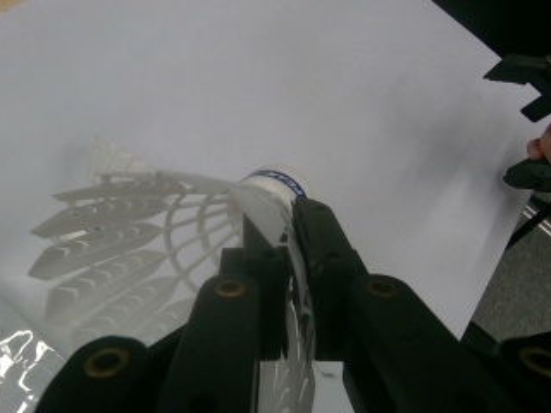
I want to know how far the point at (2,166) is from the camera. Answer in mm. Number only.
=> 270
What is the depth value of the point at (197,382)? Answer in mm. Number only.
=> 50
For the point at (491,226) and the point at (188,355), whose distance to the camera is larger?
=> point at (491,226)
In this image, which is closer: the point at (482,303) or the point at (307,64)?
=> point at (307,64)
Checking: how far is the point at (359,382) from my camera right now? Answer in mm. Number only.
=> 71
